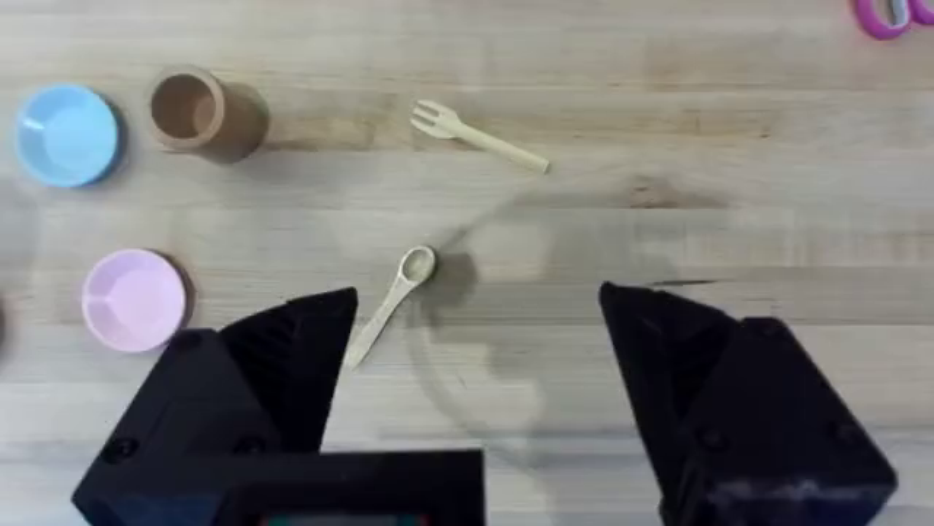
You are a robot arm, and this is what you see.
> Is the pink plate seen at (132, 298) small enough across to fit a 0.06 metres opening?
Nope.
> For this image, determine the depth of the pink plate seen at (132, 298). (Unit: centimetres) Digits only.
41.4
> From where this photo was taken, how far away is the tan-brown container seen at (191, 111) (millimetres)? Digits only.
404
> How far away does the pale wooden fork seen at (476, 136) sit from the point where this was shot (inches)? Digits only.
16.3
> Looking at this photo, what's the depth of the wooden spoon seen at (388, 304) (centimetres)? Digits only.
41.5
